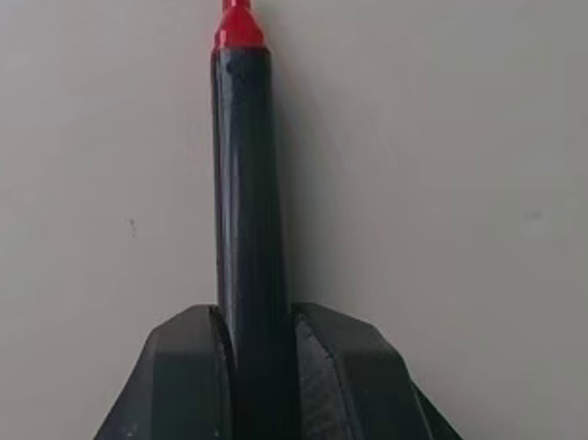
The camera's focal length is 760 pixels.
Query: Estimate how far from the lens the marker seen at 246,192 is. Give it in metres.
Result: Approx. 0.102m.
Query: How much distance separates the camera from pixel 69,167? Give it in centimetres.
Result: Approx. 11.3cm.
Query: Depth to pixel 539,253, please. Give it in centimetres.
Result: Approx. 11.3cm.
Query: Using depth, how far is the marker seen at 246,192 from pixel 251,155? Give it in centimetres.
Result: Approx. 0.6cm.
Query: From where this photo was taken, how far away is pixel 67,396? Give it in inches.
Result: Approx. 3.8in.
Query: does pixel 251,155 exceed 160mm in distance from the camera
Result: No.
